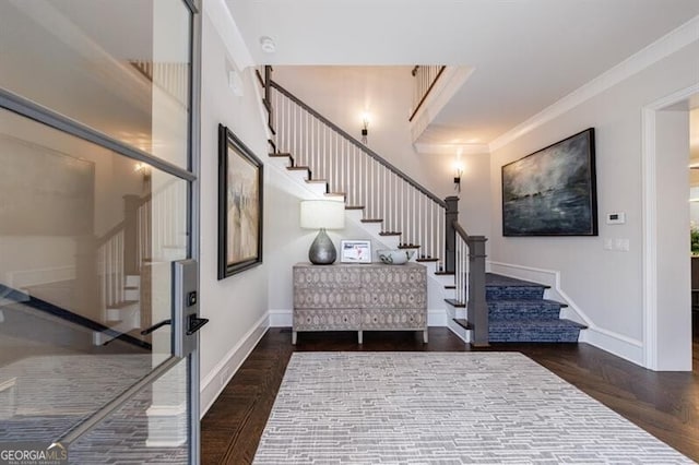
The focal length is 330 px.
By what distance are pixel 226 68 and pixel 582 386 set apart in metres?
3.93

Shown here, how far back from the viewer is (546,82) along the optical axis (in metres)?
3.52

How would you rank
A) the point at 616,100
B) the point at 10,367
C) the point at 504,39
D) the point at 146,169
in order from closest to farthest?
the point at 10,367, the point at 146,169, the point at 504,39, the point at 616,100

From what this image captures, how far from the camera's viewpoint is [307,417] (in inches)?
86.4

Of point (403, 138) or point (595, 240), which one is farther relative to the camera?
point (403, 138)

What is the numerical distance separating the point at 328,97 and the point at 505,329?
451 cm

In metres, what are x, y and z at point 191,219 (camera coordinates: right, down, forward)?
(-0.68, -0.05, 1.40)

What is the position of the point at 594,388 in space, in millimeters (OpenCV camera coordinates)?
(1982, 1258, 2637)

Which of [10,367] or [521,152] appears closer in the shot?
[10,367]

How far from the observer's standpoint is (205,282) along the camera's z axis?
2.26 metres

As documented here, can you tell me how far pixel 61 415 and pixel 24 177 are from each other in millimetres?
875

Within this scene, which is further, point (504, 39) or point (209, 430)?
point (504, 39)

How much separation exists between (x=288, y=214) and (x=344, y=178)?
3.22ft

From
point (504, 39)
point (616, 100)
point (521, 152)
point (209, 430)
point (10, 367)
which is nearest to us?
point (10, 367)

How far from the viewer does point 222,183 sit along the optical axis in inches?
98.2

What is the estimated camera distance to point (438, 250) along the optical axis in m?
4.56

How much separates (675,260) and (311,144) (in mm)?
4184

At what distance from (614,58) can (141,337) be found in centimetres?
433

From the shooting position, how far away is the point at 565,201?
3.92 meters

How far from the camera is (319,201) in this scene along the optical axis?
393cm

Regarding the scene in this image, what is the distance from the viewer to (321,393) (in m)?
2.52

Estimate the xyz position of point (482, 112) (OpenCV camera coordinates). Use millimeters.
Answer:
(1744, -1571, 4285)

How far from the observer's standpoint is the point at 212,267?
2.38 metres
